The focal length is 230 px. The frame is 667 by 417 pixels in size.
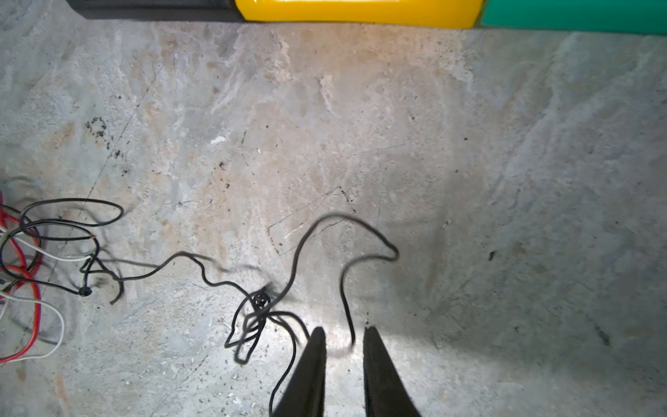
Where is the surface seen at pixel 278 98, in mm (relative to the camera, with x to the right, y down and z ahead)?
(-42, -65, 152)

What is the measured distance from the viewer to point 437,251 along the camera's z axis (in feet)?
0.427

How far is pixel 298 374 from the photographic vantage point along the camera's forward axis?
68mm

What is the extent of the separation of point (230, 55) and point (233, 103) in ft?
0.106

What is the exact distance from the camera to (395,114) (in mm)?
138

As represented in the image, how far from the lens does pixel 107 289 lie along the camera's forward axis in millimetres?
171

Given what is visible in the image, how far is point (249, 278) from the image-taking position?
5.93 inches

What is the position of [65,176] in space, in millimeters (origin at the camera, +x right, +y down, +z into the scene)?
(-218, -21, 184)

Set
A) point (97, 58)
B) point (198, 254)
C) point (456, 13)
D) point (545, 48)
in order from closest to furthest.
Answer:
1. point (456, 13)
2. point (545, 48)
3. point (198, 254)
4. point (97, 58)

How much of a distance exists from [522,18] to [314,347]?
0.148 m

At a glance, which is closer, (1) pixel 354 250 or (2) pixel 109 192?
(1) pixel 354 250

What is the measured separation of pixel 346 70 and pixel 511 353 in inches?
6.84

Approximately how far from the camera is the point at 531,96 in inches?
4.91

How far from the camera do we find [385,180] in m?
0.137

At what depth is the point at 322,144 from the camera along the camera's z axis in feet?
0.477

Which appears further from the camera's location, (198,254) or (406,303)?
(198,254)

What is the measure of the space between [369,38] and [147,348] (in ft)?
0.798
